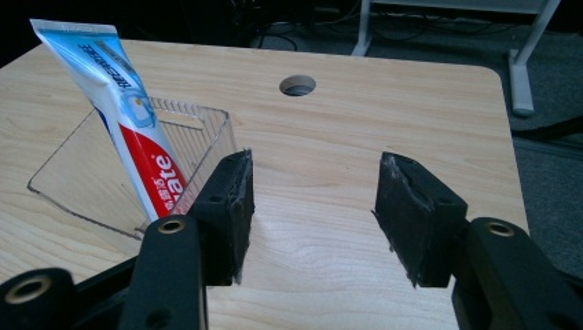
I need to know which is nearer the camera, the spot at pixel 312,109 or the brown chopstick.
I can't tell, because I don't see any brown chopstick.
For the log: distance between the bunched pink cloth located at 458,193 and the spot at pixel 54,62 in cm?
I don't see the bunched pink cloth anywhere in the frame.
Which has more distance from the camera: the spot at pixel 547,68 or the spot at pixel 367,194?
the spot at pixel 547,68
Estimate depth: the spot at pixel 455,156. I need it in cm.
30.0 centimeters
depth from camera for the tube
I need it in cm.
19.7 centimeters
